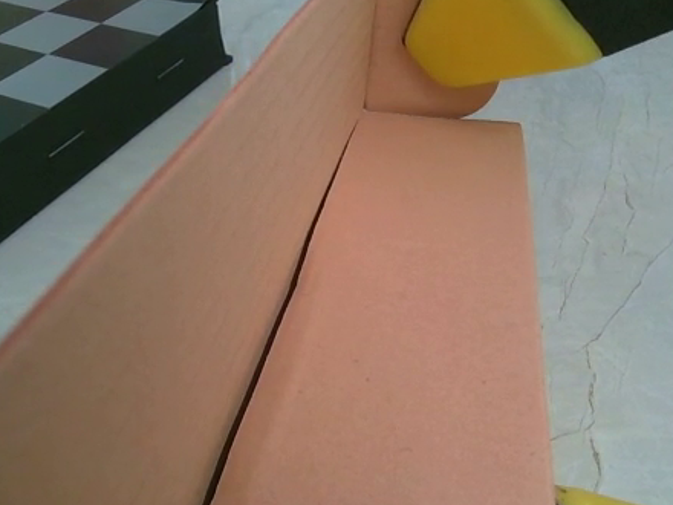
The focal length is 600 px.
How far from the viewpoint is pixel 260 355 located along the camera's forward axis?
8.6 cm

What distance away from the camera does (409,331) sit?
8.9cm

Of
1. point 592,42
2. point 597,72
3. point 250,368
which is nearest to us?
point 250,368

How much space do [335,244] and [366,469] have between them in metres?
0.044

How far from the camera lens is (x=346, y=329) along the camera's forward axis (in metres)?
0.089

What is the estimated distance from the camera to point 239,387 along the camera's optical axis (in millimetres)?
79

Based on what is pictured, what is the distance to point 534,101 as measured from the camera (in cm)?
34.7

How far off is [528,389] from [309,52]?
58mm

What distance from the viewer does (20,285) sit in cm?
25.6

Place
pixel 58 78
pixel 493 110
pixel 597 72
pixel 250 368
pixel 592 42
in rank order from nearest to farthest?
pixel 250 368
pixel 592 42
pixel 58 78
pixel 493 110
pixel 597 72

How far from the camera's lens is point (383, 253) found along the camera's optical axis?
10.3cm

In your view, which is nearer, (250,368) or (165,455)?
(165,455)

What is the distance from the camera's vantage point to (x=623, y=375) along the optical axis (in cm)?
20.9

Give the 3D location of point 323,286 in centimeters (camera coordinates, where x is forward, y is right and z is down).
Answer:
(9.6, -0.2, 0.6)

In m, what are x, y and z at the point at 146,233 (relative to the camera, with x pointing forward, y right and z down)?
(0.053, -0.017, -0.002)

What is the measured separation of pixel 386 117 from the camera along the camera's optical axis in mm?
142

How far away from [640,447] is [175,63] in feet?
0.982

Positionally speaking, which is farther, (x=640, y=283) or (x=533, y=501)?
(x=640, y=283)

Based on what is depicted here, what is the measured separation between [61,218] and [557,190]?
0.235 meters

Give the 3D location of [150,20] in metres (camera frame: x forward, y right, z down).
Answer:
(0.345, -0.103, -0.128)

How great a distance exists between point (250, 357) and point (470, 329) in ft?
0.110

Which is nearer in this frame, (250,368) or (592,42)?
(250,368)
